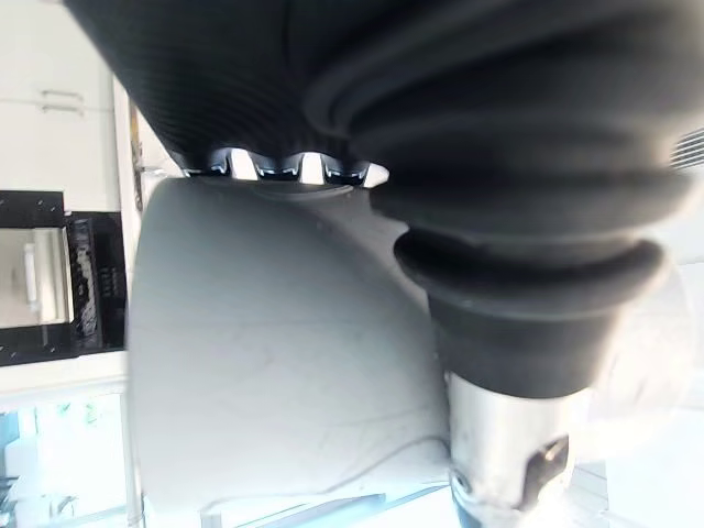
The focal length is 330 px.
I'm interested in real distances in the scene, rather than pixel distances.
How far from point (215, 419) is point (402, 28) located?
0.081 metres

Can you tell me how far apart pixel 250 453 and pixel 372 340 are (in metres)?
0.037

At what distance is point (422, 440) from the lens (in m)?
0.082

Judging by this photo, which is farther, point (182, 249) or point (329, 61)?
point (182, 249)

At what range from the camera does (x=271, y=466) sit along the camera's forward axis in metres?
0.074

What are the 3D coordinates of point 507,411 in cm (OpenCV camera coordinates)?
(2.9, 2.8, 6.7)

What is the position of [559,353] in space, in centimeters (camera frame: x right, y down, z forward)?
(3.6, 1.5, 6.1)

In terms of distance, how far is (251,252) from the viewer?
0.082 metres

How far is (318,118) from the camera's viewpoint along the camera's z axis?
0.065m

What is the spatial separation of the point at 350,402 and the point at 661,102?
0.252ft

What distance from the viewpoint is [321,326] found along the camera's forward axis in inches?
3.06

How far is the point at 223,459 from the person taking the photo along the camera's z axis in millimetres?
73

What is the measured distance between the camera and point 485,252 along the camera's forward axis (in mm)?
57

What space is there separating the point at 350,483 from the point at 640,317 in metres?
0.089

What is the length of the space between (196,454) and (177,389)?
0.58 inches

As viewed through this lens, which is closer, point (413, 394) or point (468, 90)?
point (468, 90)

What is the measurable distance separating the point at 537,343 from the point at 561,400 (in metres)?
0.016

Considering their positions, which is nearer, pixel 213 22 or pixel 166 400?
pixel 213 22

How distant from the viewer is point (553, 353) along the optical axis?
0.201 feet

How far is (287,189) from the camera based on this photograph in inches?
3.74

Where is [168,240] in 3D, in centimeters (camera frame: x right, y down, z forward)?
(-4.7, -0.8, 8.2)
